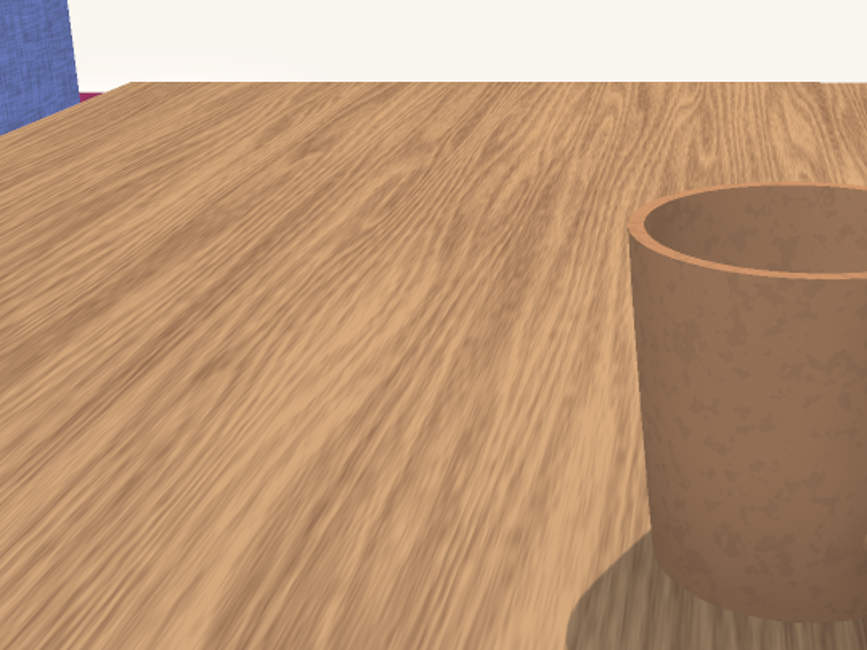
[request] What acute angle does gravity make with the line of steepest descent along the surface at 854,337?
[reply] 4 deg
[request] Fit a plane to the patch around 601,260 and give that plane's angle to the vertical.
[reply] 90 deg
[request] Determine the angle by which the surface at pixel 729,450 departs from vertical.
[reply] 4 deg
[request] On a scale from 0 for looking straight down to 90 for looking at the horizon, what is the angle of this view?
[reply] 70 deg
